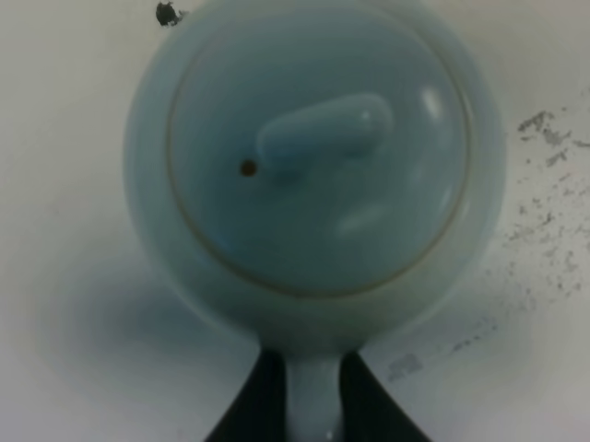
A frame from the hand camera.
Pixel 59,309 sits 19.4 centimetres from the camera.
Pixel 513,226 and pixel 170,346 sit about 12.2 centimetres from each other.
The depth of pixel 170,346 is 19.1 centimetres.
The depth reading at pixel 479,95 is 18.4 centimetres.
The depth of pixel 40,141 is 19.4 centimetres.
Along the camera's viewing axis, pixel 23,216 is 19.4 centimetres out.
